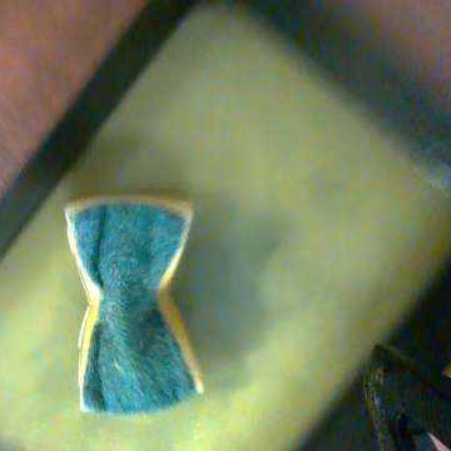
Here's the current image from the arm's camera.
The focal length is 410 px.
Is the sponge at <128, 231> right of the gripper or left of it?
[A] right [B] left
[B]

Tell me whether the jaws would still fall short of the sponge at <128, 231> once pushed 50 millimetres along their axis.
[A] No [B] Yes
[B]

